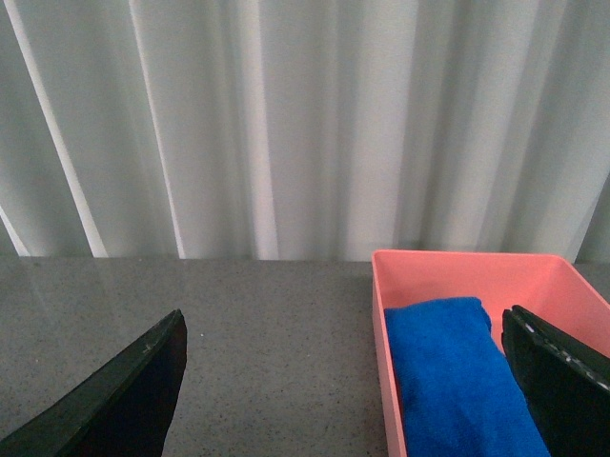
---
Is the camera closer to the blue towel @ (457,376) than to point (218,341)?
yes
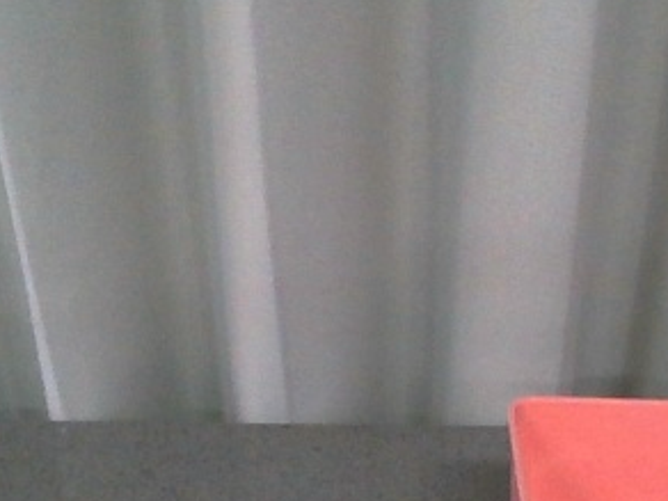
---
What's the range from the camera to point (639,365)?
66.4 centimeters
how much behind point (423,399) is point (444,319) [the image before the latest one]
5.1 centimeters
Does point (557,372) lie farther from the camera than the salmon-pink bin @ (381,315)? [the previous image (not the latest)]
no
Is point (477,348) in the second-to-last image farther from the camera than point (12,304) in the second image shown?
no
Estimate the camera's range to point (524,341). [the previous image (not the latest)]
9.0 centimeters
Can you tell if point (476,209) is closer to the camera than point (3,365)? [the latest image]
yes
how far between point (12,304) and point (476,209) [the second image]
33.4 centimeters
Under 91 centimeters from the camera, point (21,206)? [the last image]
yes
